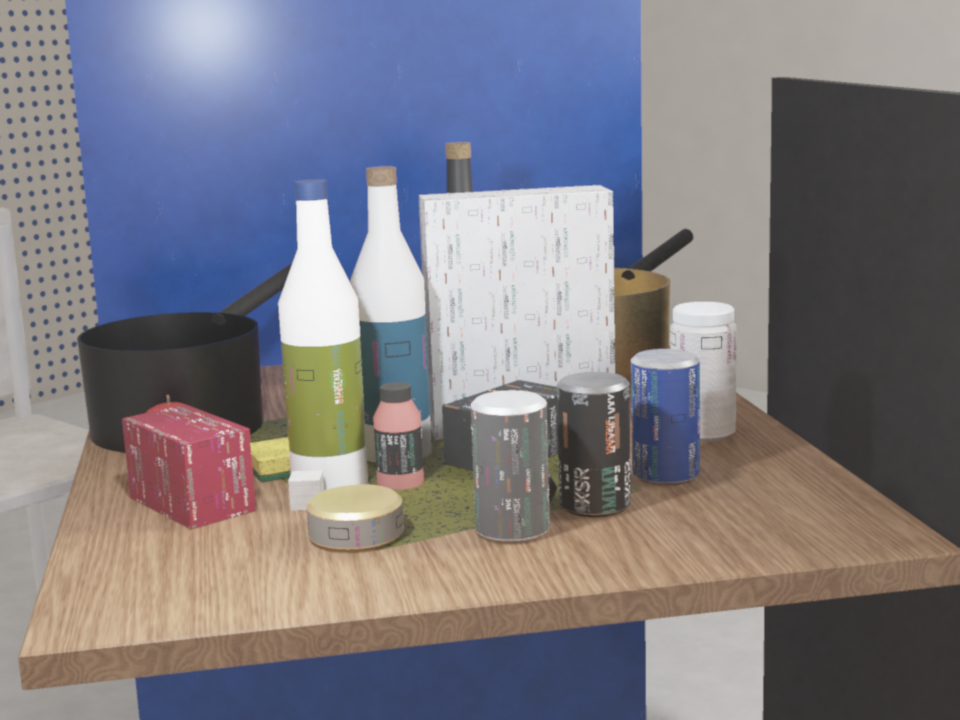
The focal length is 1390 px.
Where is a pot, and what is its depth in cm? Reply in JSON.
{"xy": [175, 372], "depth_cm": 148.4}
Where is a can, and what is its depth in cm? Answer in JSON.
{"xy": [355, 518], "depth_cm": 119.6}
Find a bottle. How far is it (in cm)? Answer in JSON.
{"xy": [322, 352], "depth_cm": 131.5}
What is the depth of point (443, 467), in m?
1.424
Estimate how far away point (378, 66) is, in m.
1.910
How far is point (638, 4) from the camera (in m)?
1.955
